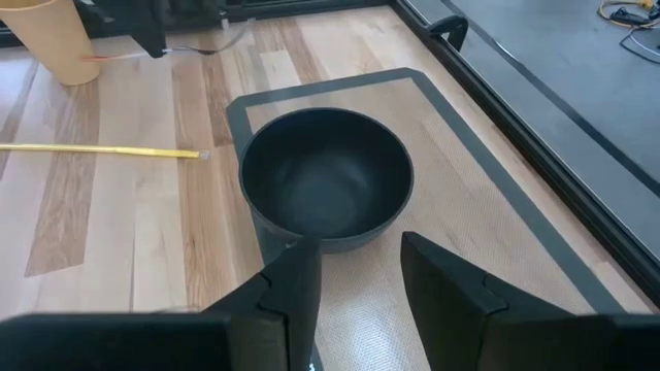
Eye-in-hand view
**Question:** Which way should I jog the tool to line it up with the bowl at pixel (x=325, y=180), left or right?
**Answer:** Left

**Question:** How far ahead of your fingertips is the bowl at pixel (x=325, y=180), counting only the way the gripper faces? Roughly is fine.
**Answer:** Around 23 cm

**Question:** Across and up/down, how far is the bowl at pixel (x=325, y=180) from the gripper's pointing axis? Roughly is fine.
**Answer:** Left: 2 cm and down: 6 cm

